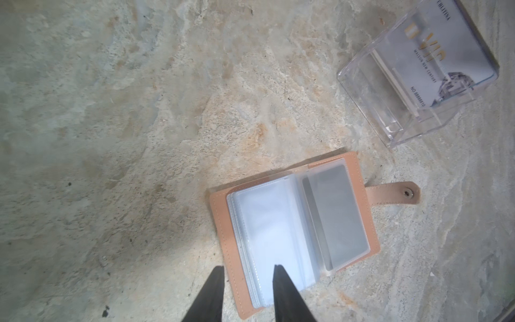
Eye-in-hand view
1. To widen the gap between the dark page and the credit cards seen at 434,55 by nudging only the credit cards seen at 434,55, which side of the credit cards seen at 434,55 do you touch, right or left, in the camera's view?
left
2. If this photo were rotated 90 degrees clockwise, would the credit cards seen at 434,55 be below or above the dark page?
below
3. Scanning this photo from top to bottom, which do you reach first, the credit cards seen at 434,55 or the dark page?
the credit cards
